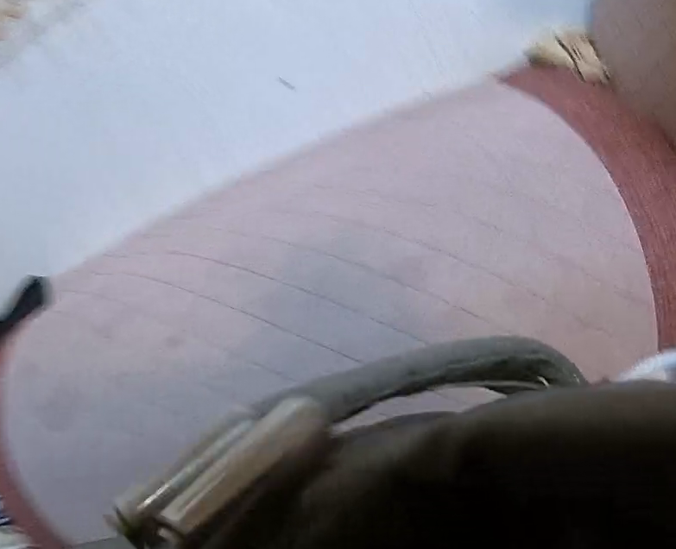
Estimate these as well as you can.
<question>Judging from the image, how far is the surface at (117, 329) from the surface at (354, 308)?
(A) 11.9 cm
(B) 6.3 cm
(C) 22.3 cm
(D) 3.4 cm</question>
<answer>(C) 22.3 cm</answer>
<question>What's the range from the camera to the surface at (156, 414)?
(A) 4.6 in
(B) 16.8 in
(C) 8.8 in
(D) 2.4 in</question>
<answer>(B) 16.8 in</answer>
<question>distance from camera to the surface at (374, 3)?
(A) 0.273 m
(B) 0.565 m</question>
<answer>(B) 0.565 m</answer>
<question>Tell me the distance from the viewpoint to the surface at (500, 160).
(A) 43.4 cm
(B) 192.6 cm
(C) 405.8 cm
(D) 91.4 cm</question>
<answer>(A) 43.4 cm</answer>
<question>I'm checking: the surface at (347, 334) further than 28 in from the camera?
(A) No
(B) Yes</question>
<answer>(A) No</answer>
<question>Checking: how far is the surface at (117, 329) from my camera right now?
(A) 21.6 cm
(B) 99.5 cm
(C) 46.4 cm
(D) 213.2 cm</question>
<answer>(C) 46.4 cm</answer>
